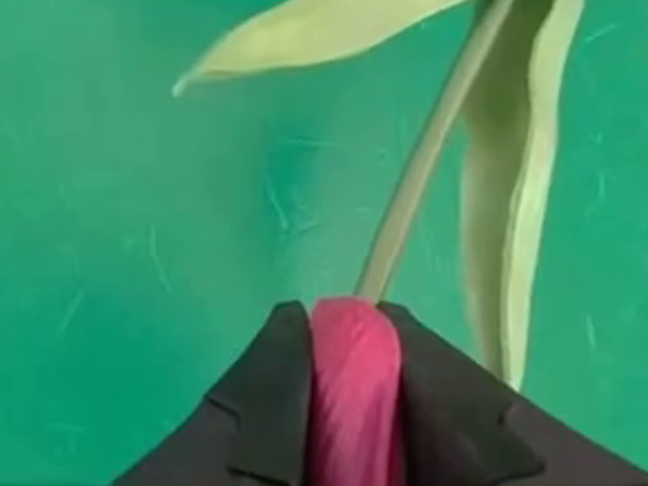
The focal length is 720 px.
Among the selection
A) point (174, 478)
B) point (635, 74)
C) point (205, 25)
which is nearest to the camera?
point (174, 478)

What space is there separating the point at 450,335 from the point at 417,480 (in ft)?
0.478

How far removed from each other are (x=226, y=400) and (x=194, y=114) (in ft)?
0.475

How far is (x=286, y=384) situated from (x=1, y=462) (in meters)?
0.137

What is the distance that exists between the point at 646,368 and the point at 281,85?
0.148m

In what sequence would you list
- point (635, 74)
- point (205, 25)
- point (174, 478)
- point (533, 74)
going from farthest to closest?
point (635, 74)
point (205, 25)
point (533, 74)
point (174, 478)

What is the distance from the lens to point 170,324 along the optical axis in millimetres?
199

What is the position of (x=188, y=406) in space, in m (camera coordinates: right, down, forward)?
(-0.038, 0.045, 0.198)

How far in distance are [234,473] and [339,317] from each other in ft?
0.123

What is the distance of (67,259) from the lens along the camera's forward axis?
19.2cm

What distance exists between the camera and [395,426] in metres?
0.085

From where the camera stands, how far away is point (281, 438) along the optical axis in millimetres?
67

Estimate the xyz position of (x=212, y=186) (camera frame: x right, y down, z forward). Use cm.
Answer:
(-3.3, -1.6, 20.6)

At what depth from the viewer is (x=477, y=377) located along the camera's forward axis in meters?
0.083

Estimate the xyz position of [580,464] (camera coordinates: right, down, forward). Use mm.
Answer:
(22, 19, 65)

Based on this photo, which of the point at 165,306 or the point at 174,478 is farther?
the point at 165,306

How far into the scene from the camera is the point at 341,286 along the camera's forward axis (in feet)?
0.702

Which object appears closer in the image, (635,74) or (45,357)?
(45,357)

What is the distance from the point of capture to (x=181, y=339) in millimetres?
199

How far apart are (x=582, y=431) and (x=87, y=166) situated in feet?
0.560

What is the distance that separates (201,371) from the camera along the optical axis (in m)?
0.200

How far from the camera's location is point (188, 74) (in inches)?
8.14

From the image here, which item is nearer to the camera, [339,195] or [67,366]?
[67,366]
